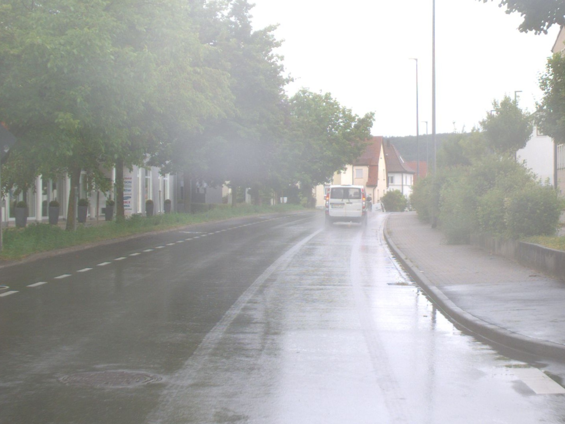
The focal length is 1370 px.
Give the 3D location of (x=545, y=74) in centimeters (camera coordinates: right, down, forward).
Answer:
(739, -385, 3834)

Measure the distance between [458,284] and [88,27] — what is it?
15.6 meters

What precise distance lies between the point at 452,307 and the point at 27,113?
14339 mm

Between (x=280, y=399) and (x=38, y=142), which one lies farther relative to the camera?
(x=38, y=142)

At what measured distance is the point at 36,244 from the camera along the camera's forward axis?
1127 inches

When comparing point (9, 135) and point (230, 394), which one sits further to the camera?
point (9, 135)

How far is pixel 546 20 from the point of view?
59.6 ft

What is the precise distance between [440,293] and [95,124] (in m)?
12.7

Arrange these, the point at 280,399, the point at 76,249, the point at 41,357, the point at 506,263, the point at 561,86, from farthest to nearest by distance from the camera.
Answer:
the point at 561,86 → the point at 76,249 → the point at 506,263 → the point at 41,357 → the point at 280,399

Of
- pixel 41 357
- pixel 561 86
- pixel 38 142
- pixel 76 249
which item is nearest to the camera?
pixel 41 357

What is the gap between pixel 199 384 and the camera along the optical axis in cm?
1085

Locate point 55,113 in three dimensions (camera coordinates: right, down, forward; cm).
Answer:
(-482, -207, 2915)

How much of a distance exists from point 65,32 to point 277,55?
1416 inches

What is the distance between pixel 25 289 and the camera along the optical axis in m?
20.0

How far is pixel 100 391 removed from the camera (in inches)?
406

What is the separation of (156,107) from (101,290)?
351 inches

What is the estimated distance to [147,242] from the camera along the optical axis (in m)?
37.7

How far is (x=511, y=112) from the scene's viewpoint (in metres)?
58.9

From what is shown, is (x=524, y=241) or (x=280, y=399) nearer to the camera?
(x=280, y=399)

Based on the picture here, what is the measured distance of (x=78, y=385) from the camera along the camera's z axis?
10.8 m

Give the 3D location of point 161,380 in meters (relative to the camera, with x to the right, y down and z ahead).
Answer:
(-0.97, 1.33, 10.95)

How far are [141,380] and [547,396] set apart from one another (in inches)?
126

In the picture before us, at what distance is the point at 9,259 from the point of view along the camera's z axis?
89.2 ft
